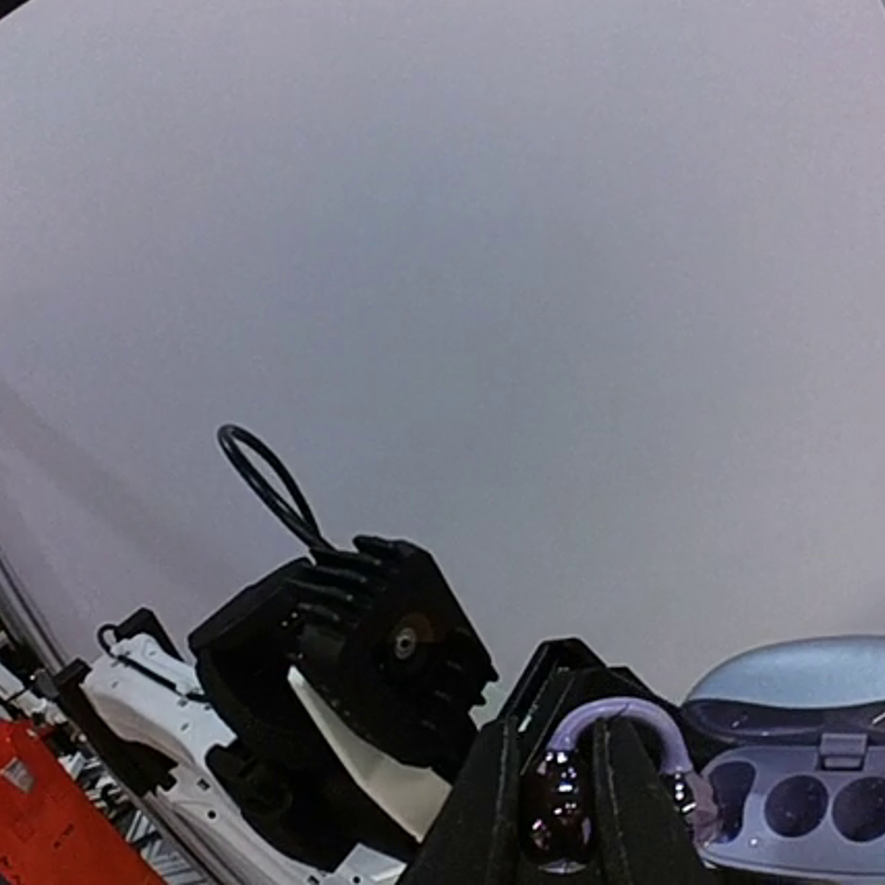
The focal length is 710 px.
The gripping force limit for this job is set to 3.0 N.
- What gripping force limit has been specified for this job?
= The specified gripping force limit is 3.0 N.
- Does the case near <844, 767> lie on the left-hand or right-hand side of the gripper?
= right
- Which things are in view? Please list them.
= In view are a black gripper, a purple earbud, an open case, a black and white robotic device, a black cable, a light grey surface and an orange-red object.
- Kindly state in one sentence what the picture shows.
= The picture shows a robot's black gripper holding a purple clip-shaped earbud next to an open case, with another black and white robotic device nearby.
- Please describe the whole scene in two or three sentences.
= A black gripper holds a purple, curved earbud beside an open, pale purple case on a plain, light grey surface. To the left is a black and white robotic device with a looped black cable. A bright orange-red object and some clutter are visible in the lower left corner.
